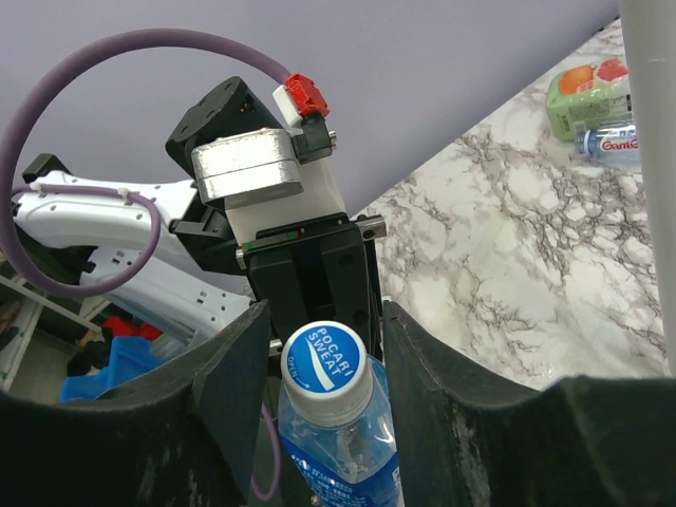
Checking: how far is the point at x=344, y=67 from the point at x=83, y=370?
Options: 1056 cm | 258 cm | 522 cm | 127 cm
258 cm
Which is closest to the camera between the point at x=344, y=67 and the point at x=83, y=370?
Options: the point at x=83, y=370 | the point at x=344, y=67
the point at x=344, y=67
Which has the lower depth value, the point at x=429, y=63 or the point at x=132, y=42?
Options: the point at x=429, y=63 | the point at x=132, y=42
the point at x=132, y=42
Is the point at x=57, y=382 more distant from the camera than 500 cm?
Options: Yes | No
No
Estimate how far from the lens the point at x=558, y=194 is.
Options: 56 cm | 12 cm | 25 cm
56 cm
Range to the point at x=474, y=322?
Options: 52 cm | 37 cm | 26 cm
52 cm
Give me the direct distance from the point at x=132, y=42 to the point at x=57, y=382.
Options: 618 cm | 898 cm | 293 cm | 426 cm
293 cm
